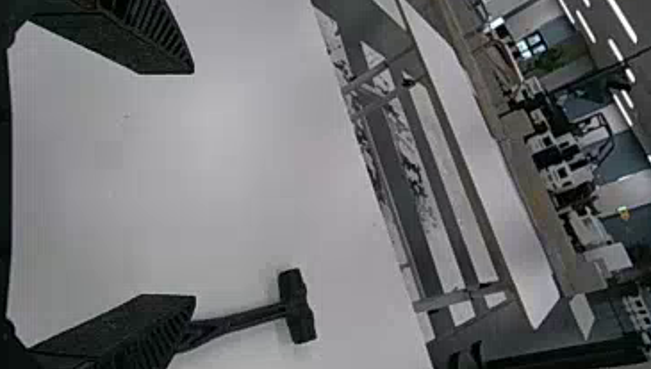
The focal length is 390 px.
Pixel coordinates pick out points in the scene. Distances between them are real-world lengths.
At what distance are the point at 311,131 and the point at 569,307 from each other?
22.265ft

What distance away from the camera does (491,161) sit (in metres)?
1.479

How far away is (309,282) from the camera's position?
43.2 centimetres

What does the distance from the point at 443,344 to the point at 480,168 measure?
1.349m

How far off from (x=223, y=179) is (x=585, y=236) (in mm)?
9625

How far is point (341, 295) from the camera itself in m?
0.467

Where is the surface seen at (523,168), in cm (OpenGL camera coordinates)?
(351.7, 28.6, -677.0)

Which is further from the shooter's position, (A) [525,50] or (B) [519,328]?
(A) [525,50]

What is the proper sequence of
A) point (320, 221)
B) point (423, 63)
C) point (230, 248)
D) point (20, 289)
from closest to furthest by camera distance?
1. point (20, 289)
2. point (230, 248)
3. point (320, 221)
4. point (423, 63)

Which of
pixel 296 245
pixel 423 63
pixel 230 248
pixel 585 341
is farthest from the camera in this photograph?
pixel 585 341

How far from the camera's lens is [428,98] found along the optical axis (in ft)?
13.108

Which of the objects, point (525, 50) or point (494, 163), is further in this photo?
point (525, 50)

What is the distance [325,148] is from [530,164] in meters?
7.689

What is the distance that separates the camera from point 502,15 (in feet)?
37.232

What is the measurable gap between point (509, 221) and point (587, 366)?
114.6 cm

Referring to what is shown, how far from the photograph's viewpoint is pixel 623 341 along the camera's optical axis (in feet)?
6.958

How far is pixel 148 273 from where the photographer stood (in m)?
0.299

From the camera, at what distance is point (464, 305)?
8.674ft

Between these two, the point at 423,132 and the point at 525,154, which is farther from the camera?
the point at 525,154

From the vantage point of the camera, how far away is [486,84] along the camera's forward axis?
677.9 centimetres

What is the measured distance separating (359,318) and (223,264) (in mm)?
201

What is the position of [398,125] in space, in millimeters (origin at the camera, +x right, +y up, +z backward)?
(574, 463, -3031)

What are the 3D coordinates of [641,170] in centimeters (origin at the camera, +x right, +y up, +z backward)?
(889.0, 40.2, -1057.9)
